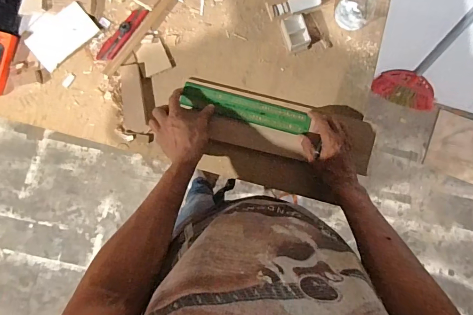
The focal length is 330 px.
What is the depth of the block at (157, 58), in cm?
65.4
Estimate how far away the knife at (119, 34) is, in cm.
65.4
